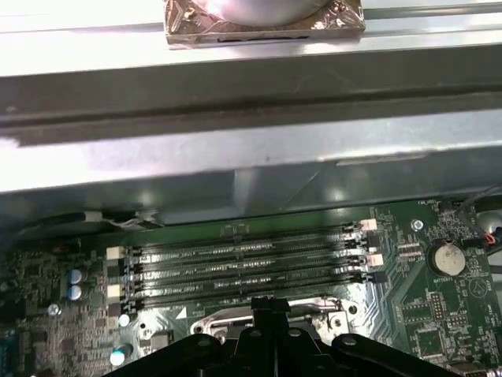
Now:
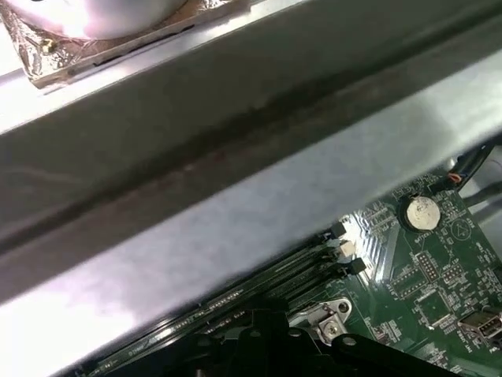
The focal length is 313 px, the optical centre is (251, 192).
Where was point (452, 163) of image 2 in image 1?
[490, 231]
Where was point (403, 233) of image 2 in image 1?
[425, 270]
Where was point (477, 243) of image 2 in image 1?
[488, 305]
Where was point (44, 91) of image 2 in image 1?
[171, 47]
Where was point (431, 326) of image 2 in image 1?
[422, 358]
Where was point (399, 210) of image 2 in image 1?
[429, 249]
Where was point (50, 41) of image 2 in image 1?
[192, 10]
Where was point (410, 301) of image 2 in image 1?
[411, 329]
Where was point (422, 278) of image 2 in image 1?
[429, 314]
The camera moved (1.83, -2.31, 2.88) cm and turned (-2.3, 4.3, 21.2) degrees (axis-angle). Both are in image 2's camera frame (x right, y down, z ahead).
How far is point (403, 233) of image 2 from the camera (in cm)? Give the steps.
In image 1: (425, 270)
Lens distortion: small
With the camera's turn undone = (425, 270) rotated by (2.3, -4.3, -21.2) degrees = (408, 194)
Disparity in y = 194 − 233 = -39 px
Pixels from centre = 194 − 192 = 2 px
Depth = (focal length × move down − pixels from centre × move ahead) ÷ disparity = (313 × (-2.31) − 2 × 2.88) ÷ (-39) = (-723.03 − 5.76) ÷ (-39) = -728.79 ÷ (-39) = 18.7 cm
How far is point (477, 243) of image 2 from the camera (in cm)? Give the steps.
In image 1: (488, 305)
Lens distortion: small
With the camera's turn undone = (488, 305) rotated by (2.3, -4.3, -21.2) degrees = (472, 203)
Disparity in y = 203 − 243 = -40 px
Pixels from centre = 203 − 192 = 11 px
Depth = (focal length × move down − pixels from centre × move ahead) ÷ disparity = (313 × (-2.31) − 11 × 2.88) ÷ (-40) = (-723.03 − 31.68) ÷ (-40) = -754.71 ÷ (-40) = 18.9 cm
